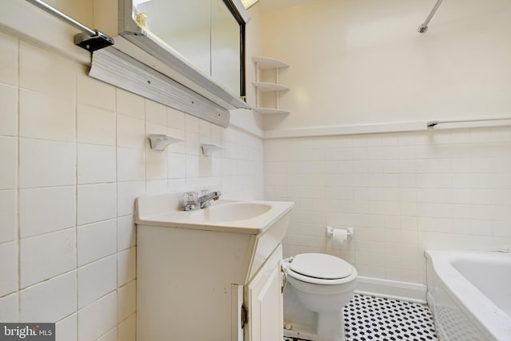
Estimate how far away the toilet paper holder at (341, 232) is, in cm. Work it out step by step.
Opposite edges: (326, 231), (353, 233)
Real span ≈ 23.7 cm
Apparent span = √((353 − 326)² + (233 − 231)²) = 27 px
Focal length ≈ 220 px
Depth = focal length × real span / apparent span = 220 × 23.7 / 27 = 193.1 cm
